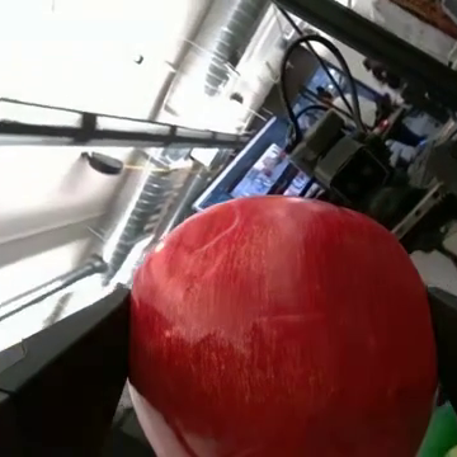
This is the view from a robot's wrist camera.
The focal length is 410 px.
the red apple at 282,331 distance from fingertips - 3.1 centimetres.
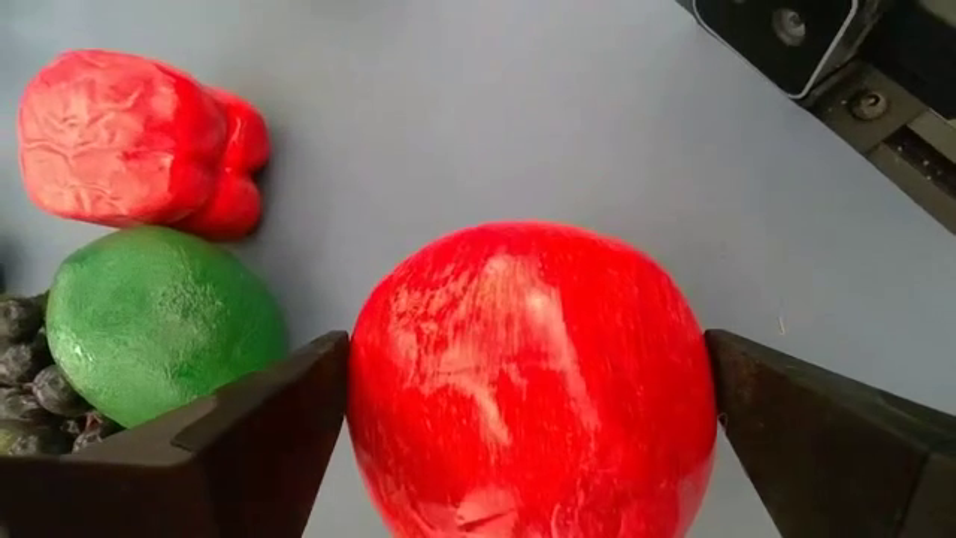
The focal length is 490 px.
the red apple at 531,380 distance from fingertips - 2.9 centimetres.
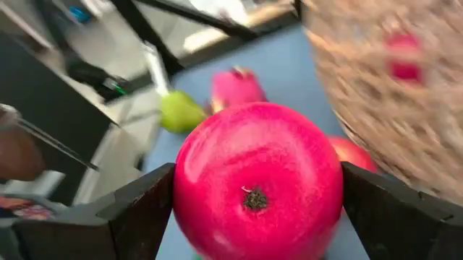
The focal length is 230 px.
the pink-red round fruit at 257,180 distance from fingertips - 2.6 centimetres.
